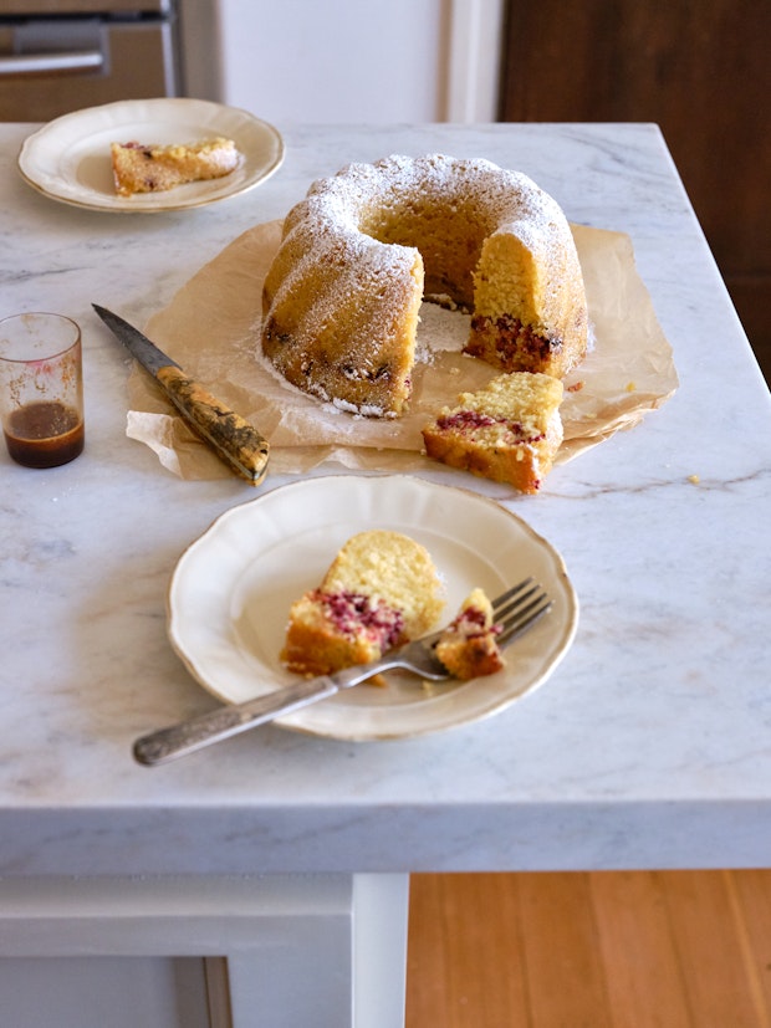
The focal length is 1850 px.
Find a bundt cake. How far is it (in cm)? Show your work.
Position in the image: (410, 259)
Edge pixels: (264, 303), (575, 249)
Size in the image = √((575 − 264)² + (303 − 249)²) = 316 px
True size ≈ 21.2 cm
Distance from the camera = focal length × true size ÷ size in the image = 1850 × 21.2 ÷ 316 = 124.1 cm
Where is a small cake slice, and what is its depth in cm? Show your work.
Position in the image: (363, 604)
Edge pixels: (286, 664), (428, 555)
Size in the image = √((428 − 286)² + (664 − 555)²) = 179 px
True size ≈ 9.5 cm
Distance from the camera = focal length × true size ÷ size in the image = 1850 × 9.5 ÷ 179 = 98.2 cm
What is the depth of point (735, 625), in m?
1.023
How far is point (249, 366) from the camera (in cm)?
124.3
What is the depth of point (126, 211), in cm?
139.4
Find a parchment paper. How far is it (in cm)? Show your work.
Position in the image: (437, 378)
Edge pixels: (131, 382), (668, 352)
Size in the image = √((668 − 131)² + (382 − 352)²) = 538 px
True size ≈ 36.0 cm
Distance from the camera = focal length × true size ÷ size in the image = 1850 × 36.0 ÷ 538 = 123.8 cm
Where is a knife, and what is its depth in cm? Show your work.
Position in the image: (197, 404)
Edge pixels: (96, 303), (265, 472)
Size in the image = √((265 − 96)² + (472 − 303)²) = 239 px
True size ≈ 14.9 cm
Distance from the camera = focal length × true size ÷ size in the image = 1850 × 14.9 ÷ 239 = 115.3 cm
